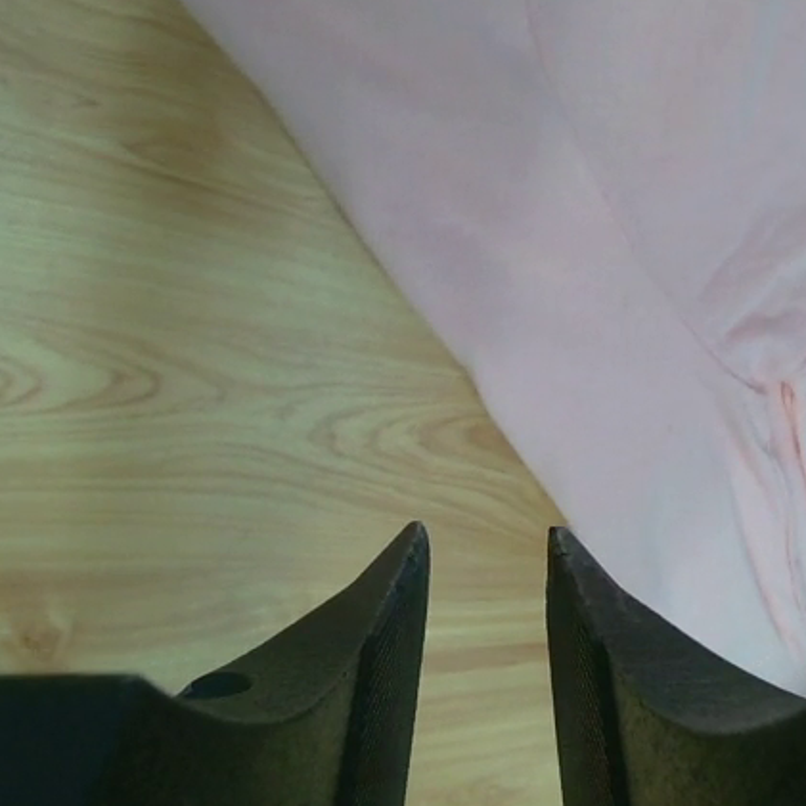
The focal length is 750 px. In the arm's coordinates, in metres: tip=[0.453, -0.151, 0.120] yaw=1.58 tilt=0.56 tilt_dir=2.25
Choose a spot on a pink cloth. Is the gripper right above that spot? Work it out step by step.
Pink cloth: pixel (676, 203)
Spot straight below the gripper: (338, 352)
Offset right in the picture: about 0.112 m
Offset up in the picture: about 0.038 m
Picture right, in the arm's axes = (cos(yaw), sin(yaw)) = (cos(1.58), sin(1.58)) = (-0.009, 1.000)
Picture up, in the arm's axes = (-sin(yaw), cos(yaw)) = (-1.000, -0.009)
Move = offset right * picture right + offset up * picture up = 0.112 * (-0.009, 1.000) + 0.038 * (-1.000, -0.009) = (-0.039, 0.112) m
Target = tip + move = (0.453, -0.151) + (-0.039, 0.112) = (0.414, -0.039) m
Distance to move = sqrt((-0.039)^2 + 0.112^2) = 0.119 m
Lined up (within 0.02 m)? 0.119 >= 0.02, so no
